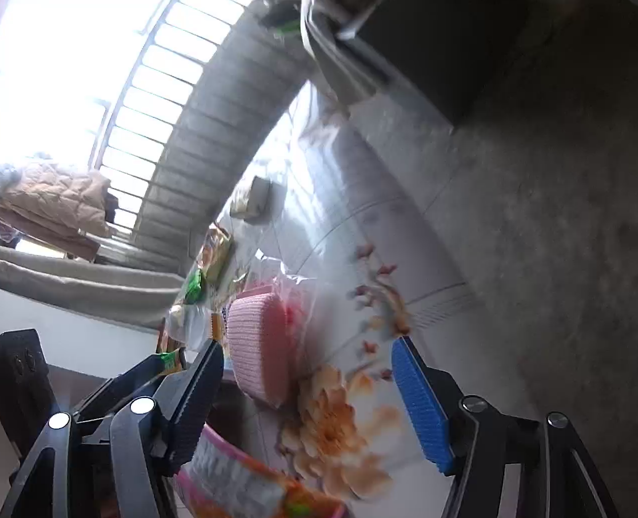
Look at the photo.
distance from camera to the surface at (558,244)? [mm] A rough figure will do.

471 millimetres

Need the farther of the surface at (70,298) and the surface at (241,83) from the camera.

The surface at (241,83)

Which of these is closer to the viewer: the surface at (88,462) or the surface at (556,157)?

The surface at (88,462)

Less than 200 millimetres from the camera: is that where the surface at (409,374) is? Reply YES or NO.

YES

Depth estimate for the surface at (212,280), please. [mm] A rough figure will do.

469 millimetres

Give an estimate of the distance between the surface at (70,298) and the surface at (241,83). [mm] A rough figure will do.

1571 millimetres

